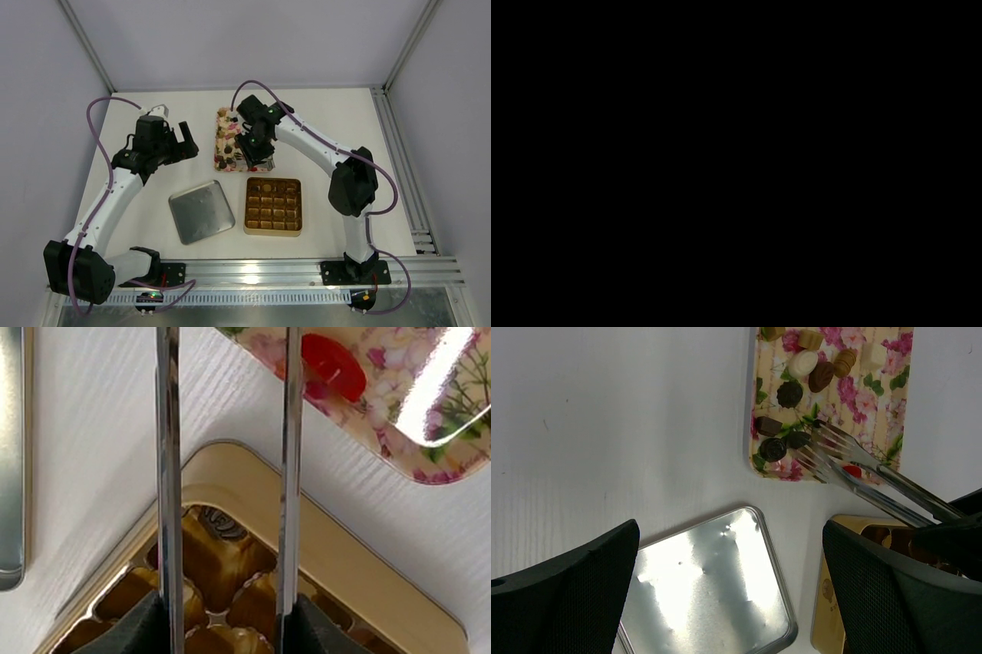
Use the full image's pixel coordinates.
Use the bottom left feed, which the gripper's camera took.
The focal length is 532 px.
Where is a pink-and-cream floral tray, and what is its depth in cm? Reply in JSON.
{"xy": [452, 334], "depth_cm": 20.3}
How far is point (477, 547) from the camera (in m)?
0.25
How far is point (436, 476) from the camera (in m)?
0.22
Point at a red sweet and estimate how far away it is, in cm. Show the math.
Pixel: (333, 365)
Endpoints: (320, 378), (348, 350)
Size in the image = √((348 − 320)² + (378 − 350)²) = 40 px
True size ≈ 1.5 cm
Depth = focal length × true size / size in the image = 532 × 1.5 / 40 = 19.9 cm
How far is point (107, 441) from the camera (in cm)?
25.4
